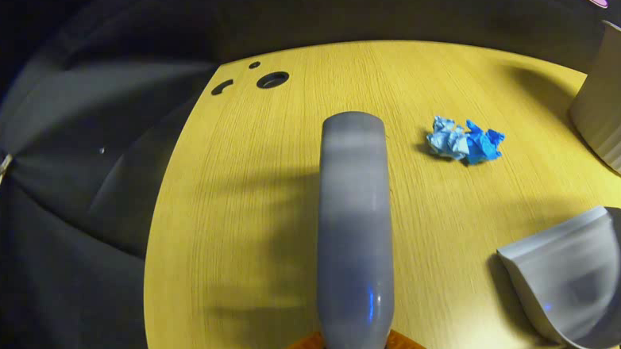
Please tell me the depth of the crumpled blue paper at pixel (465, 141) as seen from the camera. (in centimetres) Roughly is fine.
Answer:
22 centimetres
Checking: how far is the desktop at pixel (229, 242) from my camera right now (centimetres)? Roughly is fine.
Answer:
24 centimetres
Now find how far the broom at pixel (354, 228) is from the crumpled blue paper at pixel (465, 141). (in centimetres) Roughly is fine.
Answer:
19 centimetres
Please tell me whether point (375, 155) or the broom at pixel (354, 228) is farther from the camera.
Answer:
Point (375, 155)
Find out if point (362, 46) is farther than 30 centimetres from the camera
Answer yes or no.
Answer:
Yes
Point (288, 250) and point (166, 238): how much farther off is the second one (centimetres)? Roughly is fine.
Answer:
3 centimetres
